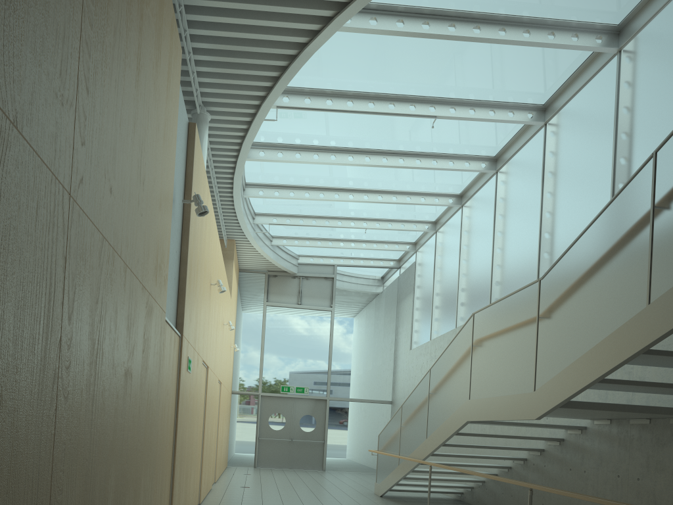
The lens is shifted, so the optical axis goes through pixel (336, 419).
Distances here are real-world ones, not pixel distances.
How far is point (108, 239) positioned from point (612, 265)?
10.8 feet

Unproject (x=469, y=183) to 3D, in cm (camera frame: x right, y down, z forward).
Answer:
(263, -466, 1104)

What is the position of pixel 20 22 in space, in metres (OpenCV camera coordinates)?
(-0.92, -1.15, 1.62)

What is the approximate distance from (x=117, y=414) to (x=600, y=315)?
333cm

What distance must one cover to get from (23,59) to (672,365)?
4309mm

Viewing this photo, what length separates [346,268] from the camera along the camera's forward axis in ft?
54.1

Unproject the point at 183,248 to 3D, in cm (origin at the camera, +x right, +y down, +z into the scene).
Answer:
(-147, -165, 538)

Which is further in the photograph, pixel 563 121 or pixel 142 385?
pixel 563 121

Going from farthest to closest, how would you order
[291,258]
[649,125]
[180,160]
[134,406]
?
[291,258]
[649,125]
[180,160]
[134,406]

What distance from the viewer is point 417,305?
14.7 m

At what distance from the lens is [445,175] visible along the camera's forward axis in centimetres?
1064

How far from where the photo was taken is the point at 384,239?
1465 centimetres

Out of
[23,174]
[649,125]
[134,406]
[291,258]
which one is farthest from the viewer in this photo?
[291,258]

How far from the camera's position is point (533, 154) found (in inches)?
339

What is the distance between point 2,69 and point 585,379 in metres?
3.86

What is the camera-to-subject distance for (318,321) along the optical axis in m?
16.4

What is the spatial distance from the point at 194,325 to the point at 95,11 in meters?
4.01

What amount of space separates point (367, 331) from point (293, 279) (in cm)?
262

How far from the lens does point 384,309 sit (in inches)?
656

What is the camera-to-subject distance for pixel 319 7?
5465 mm

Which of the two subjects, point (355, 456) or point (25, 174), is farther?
point (355, 456)

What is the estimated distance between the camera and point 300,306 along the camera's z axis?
1626 cm

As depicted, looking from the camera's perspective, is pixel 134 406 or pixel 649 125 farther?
pixel 649 125
